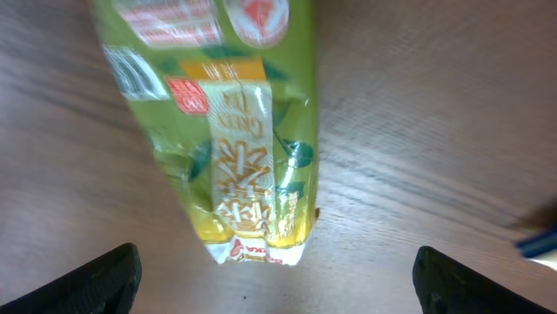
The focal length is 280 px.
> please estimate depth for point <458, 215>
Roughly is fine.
18cm
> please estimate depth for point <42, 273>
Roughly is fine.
20cm
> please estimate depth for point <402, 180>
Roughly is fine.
16cm
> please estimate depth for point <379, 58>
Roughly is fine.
12cm
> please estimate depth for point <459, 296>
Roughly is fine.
7cm
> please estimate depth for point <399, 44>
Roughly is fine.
12cm
